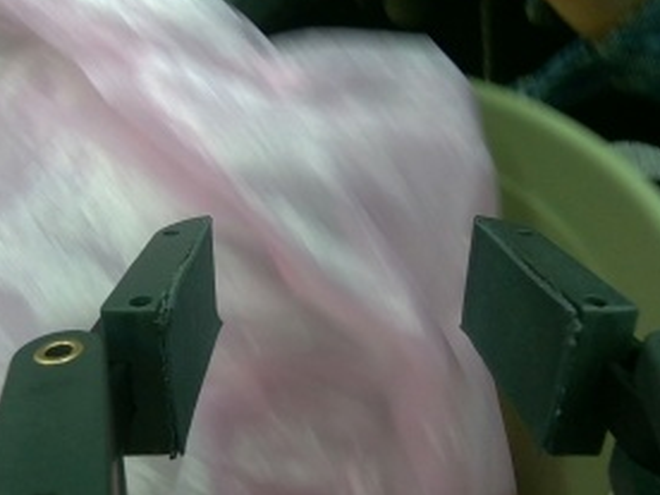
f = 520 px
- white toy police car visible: No.
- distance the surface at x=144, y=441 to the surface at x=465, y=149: 0.148 m.
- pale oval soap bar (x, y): Not in view.
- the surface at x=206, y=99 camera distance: 0.174 m.
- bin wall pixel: x=610, y=204
